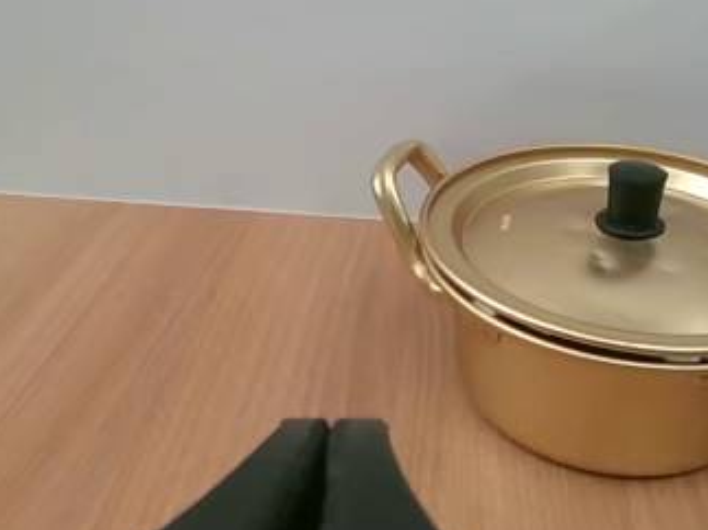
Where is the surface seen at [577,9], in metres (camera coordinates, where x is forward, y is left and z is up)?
(0.424, -0.114, 0.131)

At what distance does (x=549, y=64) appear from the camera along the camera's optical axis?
441mm

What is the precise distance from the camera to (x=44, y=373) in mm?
383

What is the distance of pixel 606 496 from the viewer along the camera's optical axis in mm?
312

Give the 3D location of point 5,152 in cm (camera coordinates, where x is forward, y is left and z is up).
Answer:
(52.4, 20.7, 6.8)

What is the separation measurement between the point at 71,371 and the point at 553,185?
227mm

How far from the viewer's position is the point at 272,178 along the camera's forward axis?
50.4cm

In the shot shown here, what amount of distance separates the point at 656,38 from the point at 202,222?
0.272 metres

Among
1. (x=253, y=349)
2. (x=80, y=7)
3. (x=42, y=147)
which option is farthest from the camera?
(x=42, y=147)

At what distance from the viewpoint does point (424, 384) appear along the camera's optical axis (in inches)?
14.60

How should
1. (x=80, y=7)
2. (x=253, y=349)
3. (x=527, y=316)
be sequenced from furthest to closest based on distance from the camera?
1. (x=80, y=7)
2. (x=253, y=349)
3. (x=527, y=316)

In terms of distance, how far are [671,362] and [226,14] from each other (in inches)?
11.84

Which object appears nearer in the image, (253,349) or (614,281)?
(614,281)

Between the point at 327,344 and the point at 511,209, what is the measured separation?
108 millimetres

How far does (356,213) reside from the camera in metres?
0.508

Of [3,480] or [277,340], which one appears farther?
[277,340]

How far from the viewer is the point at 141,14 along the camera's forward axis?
1.520 ft

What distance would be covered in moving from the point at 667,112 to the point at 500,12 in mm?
106

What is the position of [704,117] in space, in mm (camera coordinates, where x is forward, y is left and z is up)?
(442, -189, 80)

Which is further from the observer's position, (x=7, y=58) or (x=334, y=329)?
(x=7, y=58)

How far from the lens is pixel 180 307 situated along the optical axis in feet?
1.401

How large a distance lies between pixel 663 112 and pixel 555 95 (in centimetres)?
5.9

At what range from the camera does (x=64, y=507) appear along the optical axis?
0.314 metres
